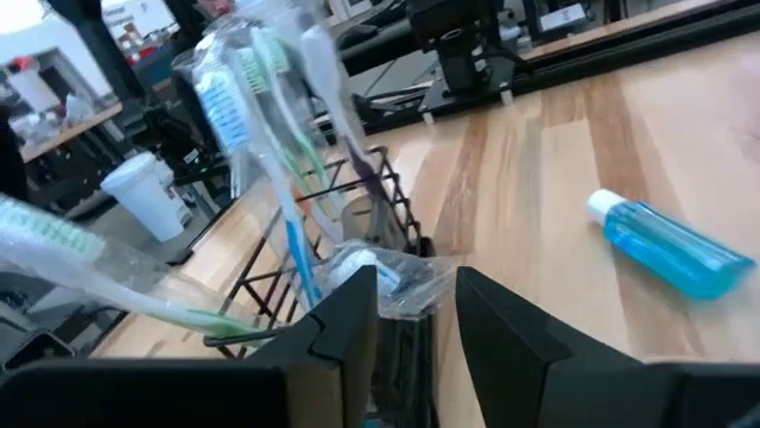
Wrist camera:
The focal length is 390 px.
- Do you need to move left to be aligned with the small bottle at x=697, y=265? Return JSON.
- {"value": false}
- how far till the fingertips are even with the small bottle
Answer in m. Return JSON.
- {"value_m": 0.078}
